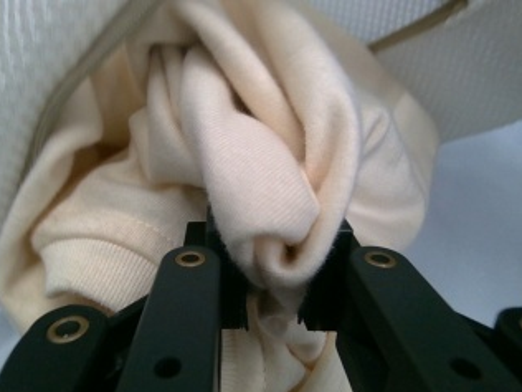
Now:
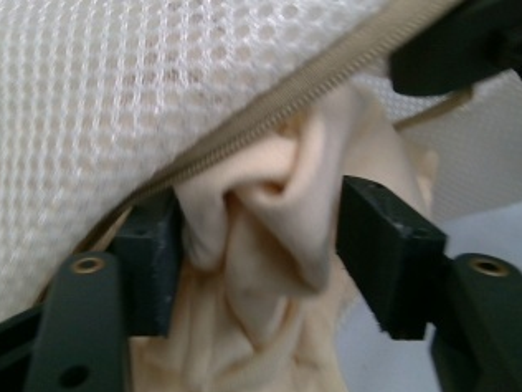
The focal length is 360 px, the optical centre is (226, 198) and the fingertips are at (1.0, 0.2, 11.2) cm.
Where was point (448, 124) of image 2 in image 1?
[439, 37]
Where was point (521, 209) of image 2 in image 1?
[512, 133]
